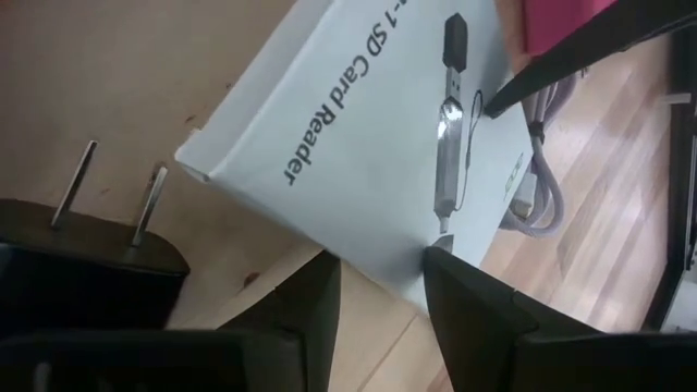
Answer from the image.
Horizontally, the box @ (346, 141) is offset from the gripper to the left.
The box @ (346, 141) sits 0.08m from the camera.
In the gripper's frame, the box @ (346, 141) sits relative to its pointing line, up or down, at 0.04m up.
